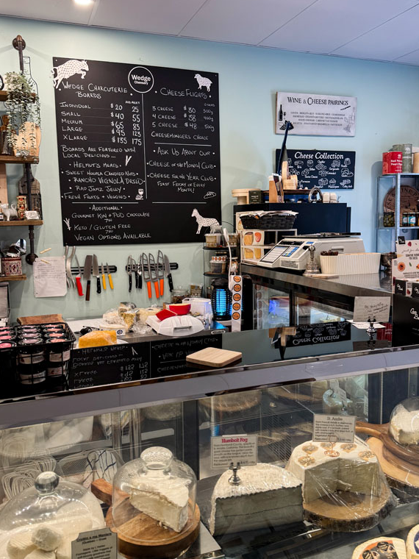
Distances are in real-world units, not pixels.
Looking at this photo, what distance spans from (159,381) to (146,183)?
3.45 metres

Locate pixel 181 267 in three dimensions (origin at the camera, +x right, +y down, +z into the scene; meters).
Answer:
(-0.27, -0.12, 4.73)

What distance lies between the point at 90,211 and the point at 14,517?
11.4 feet

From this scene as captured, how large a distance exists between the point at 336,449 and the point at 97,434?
668mm

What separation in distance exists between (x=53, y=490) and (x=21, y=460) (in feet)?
0.72

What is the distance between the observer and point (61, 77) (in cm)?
418

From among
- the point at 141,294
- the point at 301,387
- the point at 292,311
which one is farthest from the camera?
the point at 141,294

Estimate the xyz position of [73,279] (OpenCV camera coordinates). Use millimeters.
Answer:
(-1170, 2, 4358)

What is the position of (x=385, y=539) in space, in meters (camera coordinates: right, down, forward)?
(0.47, 0.69, 1.33)

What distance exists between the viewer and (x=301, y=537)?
4.16ft

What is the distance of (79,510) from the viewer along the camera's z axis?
1.14 m

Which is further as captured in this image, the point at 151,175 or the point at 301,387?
the point at 151,175

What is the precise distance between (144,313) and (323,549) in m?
1.81

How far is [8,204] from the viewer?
13.4 feet

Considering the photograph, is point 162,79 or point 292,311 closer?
point 292,311

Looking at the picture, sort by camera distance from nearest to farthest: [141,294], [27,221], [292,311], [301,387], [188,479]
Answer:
[188,479] → [301,387] → [292,311] → [27,221] → [141,294]

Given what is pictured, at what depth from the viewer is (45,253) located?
426 cm

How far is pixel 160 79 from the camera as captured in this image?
449cm

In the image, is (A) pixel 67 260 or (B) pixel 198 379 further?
(A) pixel 67 260

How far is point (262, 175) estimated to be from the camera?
4949mm

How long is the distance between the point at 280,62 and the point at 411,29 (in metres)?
1.23

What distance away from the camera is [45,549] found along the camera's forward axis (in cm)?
105

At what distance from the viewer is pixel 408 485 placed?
140cm
